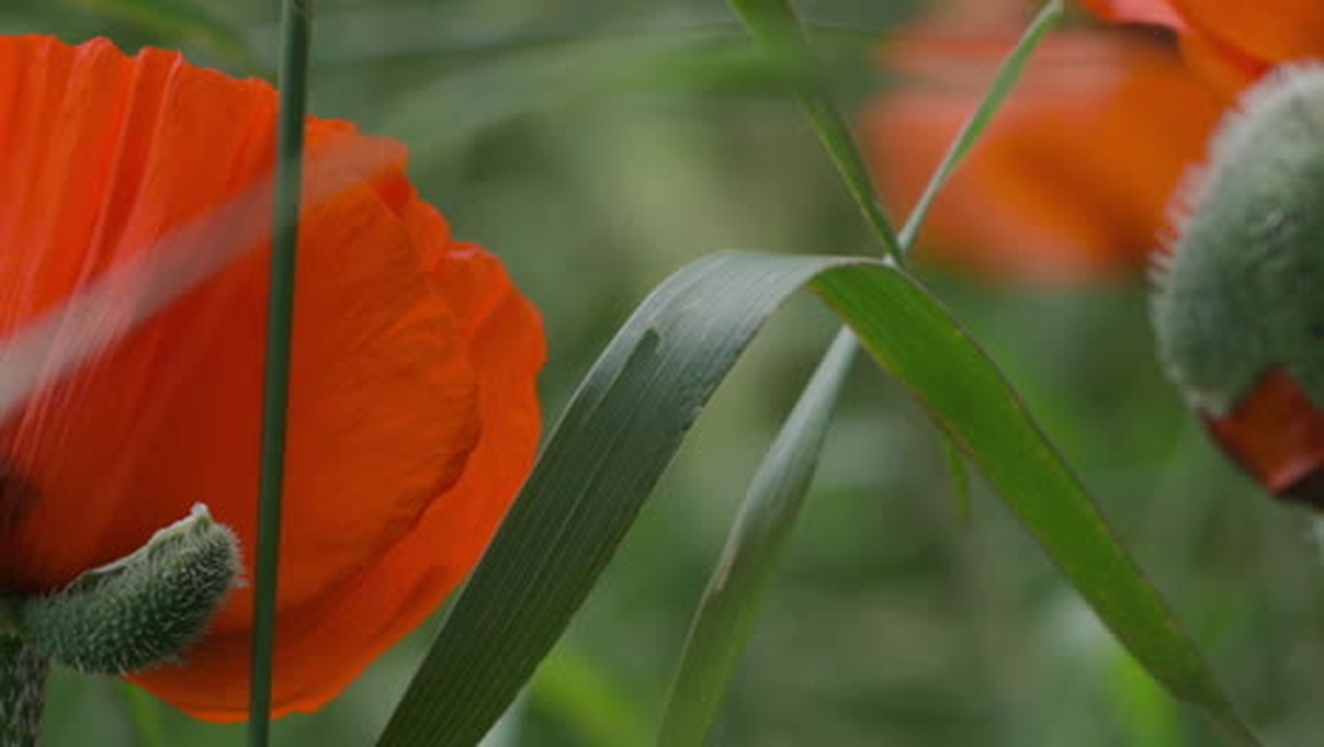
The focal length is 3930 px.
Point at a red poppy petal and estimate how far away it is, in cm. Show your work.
Location: (420, 550)
Endpoints: (239, 720), (538, 323)
Span in the image = √((538 - 239)² + (720 - 323)²) = 497 px
Actual span ≈ 6.1 cm
Depth = focal length × actual span / span in the image = 3930 × 6.1 / 497 = 48.2 cm
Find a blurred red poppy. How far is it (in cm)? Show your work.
Location: (1039, 151)
Endpoints: (867, 142), (1198, 157)
Span in the image = √((1198 - 867)² + (157 - 142)²) = 331 px
Actual span ≈ 6.4 cm
Depth = focal length × actual span / span in the image = 3930 × 6.4 / 331 = 76.0 cm
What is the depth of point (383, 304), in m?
0.455
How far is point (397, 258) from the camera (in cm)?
45.8
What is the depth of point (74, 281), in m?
0.451
